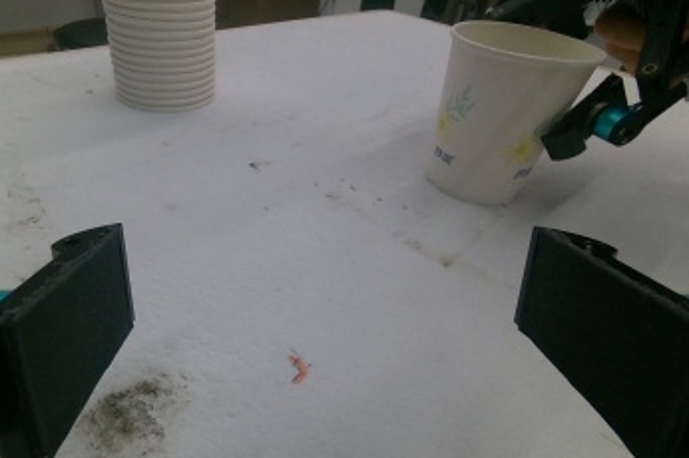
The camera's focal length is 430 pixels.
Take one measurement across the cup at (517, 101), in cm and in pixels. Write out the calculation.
Physical size ~ 9.7 cm
Opposite edges: (500, 203), (531, 28)
Apparent size = sqrt((531 - 500)**2 + (203 - 28)**2) = 178 px
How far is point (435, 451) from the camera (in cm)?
13.0
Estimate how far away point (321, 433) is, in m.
0.131
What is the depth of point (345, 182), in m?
0.248
